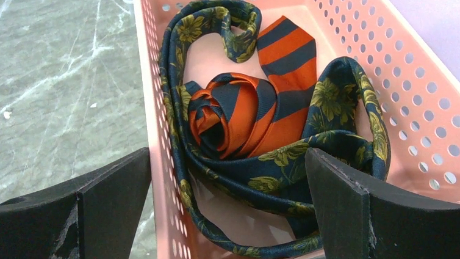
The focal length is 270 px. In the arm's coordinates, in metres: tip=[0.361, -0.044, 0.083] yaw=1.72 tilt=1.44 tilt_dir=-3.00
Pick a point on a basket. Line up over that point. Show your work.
Basket: at (438, 124)
Going straight down, the gripper lands at: (230, 179)
Offset right in the image ≈ 0.147 m
Offset up in the image ≈ 0.034 m
Image right, in the arm's axes = (cos(yaw), sin(yaw)) = (cos(1.72), sin(1.72)) = (-0.149, 0.989)
Image up, in the arm's axes = (-sin(yaw), cos(yaw)) = (-0.989, -0.149)
Move = offset right · image right + offset up · image up = 0.147 · (-0.149, 0.989) + 0.034 · (-0.989, -0.149) = (-0.056, 0.140) m
New position = tip + move = (0.361, -0.044) + (-0.056, 0.140) = (0.305, 0.096) m
Distance to move = √((-0.056)² + 0.140²) = 0.151 m
Lined up before moving (within 0.02 m)? 0.151 ≥ 0.02, so no
